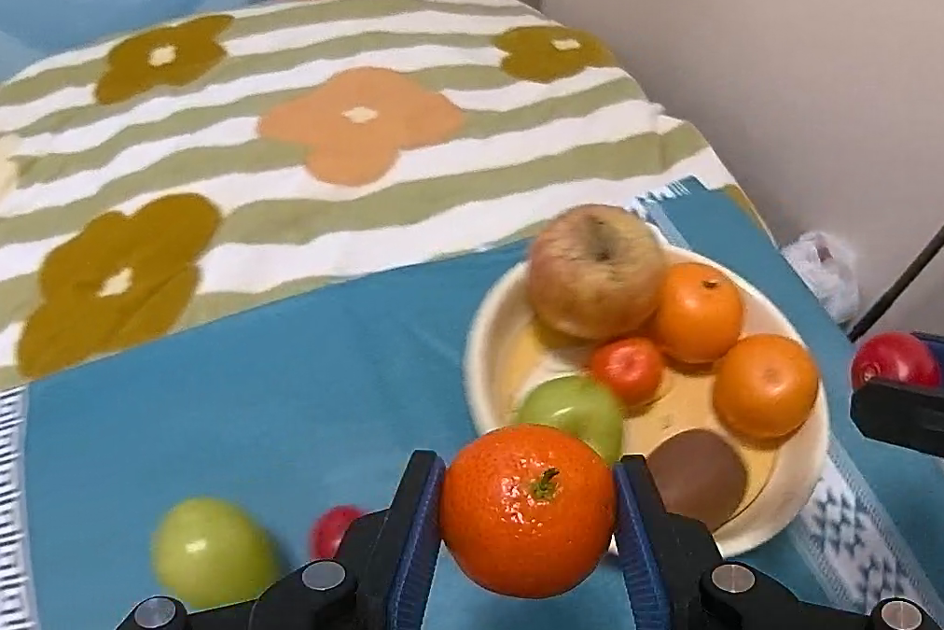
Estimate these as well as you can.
> In camera-relative terms, what left/right, up/down and forward/back movement carries the large apple located at (598, 266) to the position of the white bowl located at (505, 313)? Report lengths in inches. A rough figure will do. Count right and up and forward as positive.
[-2, -1, +1]
> Quick check: is the large apple located at (598, 266) more than 1 inch wide? True or false?
True
> Direction in the image for moving the green apple located at (577, 405) to the large apple located at (598, 266)? Answer up or down.
up
